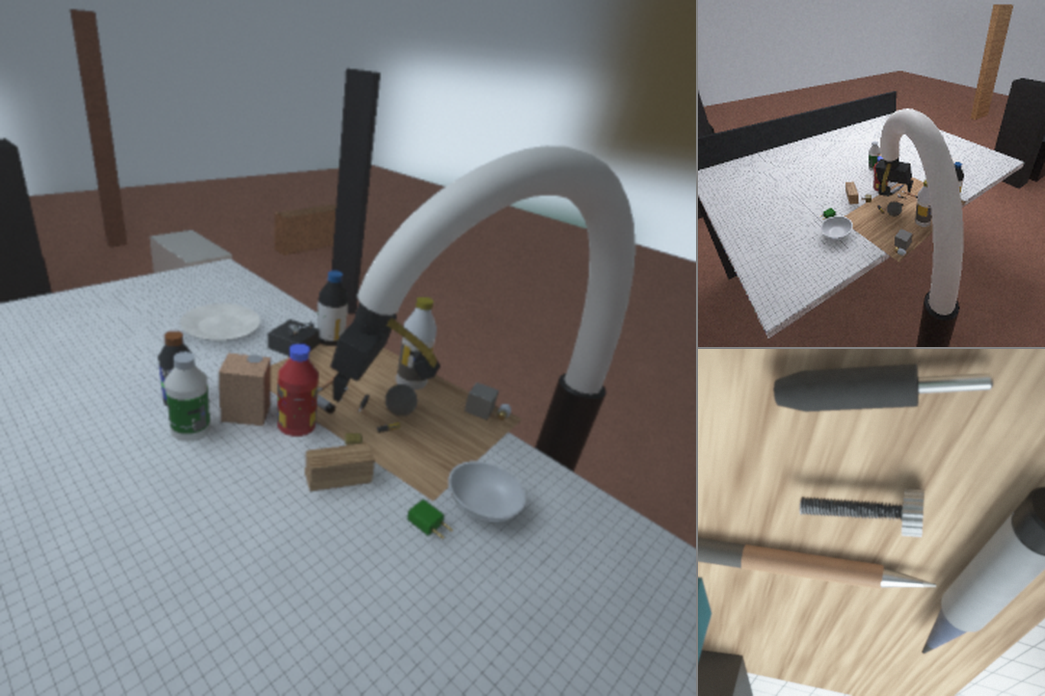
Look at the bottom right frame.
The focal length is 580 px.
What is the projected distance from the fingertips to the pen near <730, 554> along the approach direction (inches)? 2.2 inches
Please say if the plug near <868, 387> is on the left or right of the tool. left
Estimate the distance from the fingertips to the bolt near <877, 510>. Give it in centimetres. 4.5 centimetres
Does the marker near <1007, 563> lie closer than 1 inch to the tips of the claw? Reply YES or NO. NO
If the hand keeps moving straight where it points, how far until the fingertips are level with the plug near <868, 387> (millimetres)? 32 millimetres
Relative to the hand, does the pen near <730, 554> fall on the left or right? left
